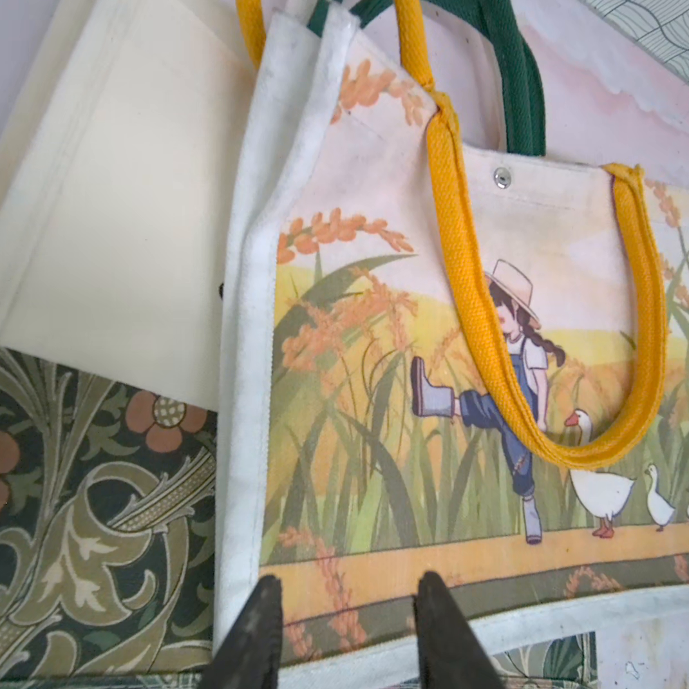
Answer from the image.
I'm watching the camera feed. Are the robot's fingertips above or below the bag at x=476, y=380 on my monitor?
below

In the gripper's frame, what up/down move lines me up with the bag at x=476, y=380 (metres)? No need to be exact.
down 0.02 m

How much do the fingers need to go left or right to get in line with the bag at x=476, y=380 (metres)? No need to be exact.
right 0.06 m

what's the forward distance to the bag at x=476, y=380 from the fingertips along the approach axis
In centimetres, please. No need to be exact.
13 cm

